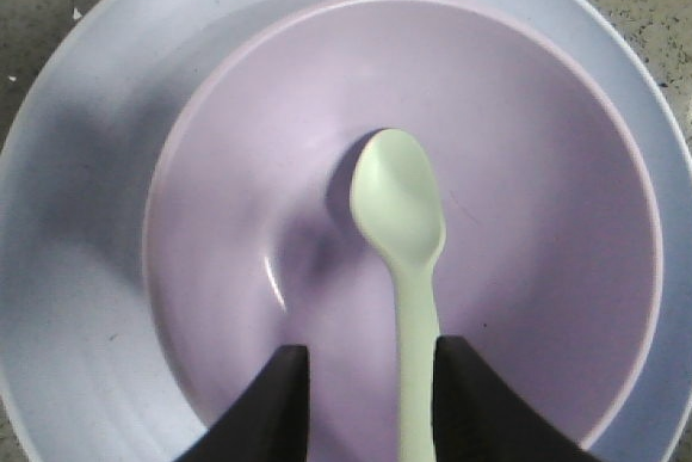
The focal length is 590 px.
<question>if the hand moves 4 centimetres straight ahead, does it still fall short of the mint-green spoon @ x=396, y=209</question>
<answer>yes</answer>
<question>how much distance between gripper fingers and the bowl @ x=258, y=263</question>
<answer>0.08 metres</answer>
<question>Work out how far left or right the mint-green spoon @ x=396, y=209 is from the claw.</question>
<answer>right 0.01 metres</answer>
